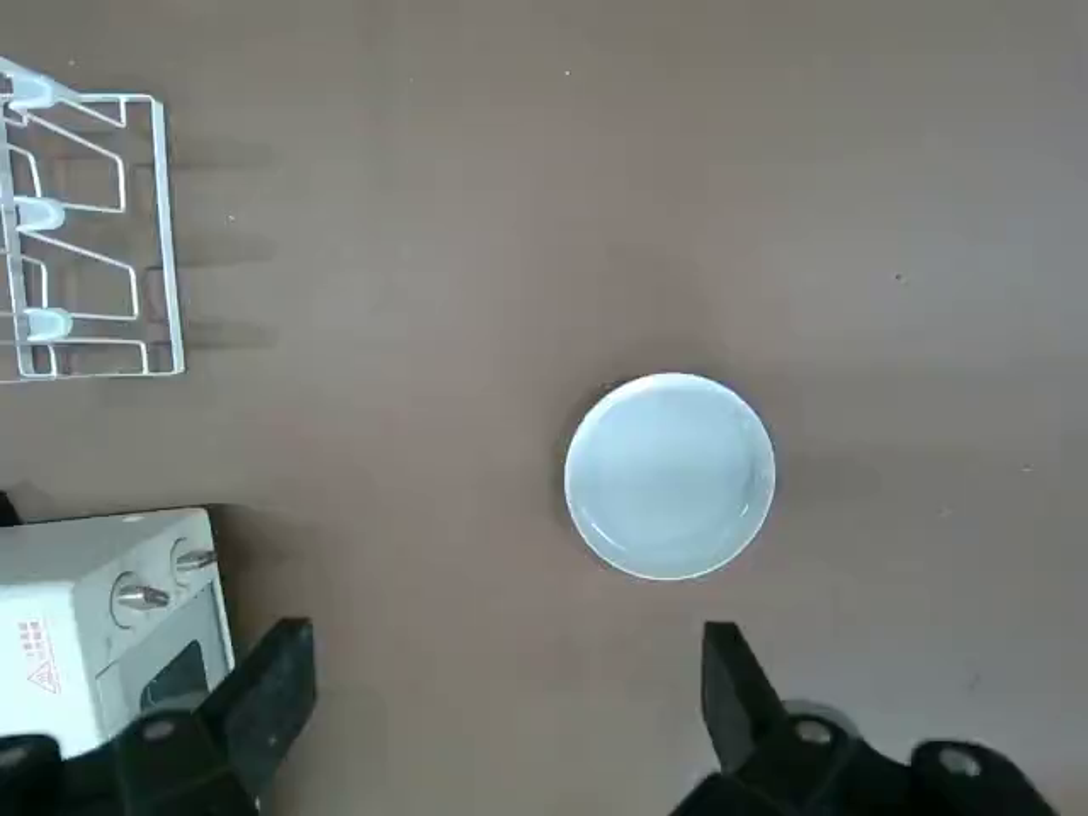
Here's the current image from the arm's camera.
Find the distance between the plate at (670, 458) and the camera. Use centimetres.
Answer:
Approx. 59.0 cm
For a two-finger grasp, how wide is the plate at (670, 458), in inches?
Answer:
Approx. 7.3 in
